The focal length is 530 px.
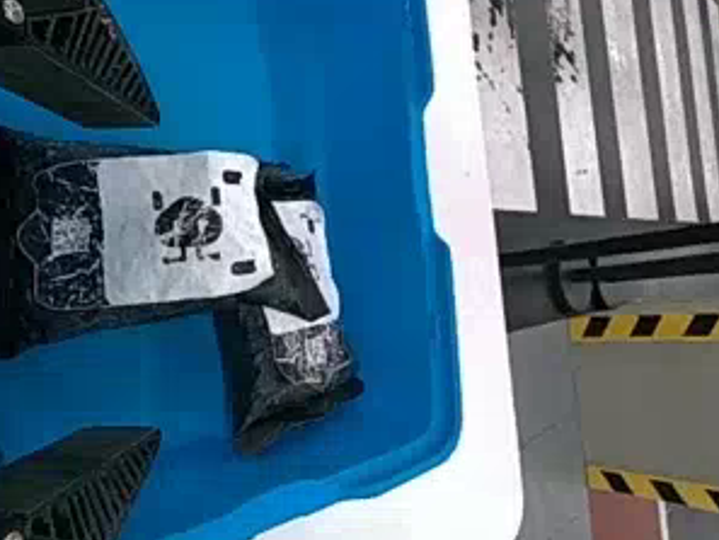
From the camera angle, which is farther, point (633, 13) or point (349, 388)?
point (633, 13)

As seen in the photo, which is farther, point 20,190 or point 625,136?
point 625,136

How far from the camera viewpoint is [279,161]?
0.311m

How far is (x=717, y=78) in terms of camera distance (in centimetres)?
495.5

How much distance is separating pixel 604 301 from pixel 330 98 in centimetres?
243.7

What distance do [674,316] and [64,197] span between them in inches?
86.52

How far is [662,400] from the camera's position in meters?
1.988

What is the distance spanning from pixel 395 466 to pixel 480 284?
23.0 cm

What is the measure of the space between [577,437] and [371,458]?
7.368 ft

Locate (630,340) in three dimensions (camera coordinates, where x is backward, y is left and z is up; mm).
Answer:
(-2059, -1058, -275)

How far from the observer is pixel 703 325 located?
1.885 m

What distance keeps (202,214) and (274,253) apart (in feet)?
0.146

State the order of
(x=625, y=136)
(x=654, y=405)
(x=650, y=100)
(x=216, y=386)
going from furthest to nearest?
(x=650, y=100)
(x=625, y=136)
(x=654, y=405)
(x=216, y=386)

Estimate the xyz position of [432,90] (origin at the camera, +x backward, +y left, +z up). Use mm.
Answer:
(-304, -42, 104)

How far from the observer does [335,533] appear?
0.314m

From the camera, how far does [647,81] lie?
3429 mm

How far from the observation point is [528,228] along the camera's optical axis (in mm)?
2088

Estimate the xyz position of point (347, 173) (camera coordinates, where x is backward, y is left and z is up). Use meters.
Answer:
(-0.316, 0.008, 0.058)

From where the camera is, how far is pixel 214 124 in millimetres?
284

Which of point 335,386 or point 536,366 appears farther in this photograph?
point 536,366

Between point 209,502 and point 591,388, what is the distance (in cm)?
226.4

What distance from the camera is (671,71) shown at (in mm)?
3858

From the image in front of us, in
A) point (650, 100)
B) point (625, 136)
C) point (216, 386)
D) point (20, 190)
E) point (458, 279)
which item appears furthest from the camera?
point (650, 100)
